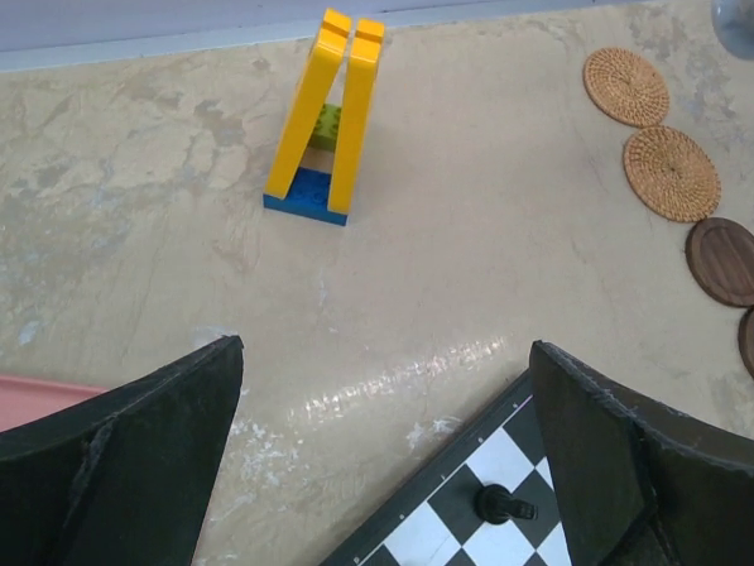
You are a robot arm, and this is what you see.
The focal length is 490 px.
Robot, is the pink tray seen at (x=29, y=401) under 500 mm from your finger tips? yes
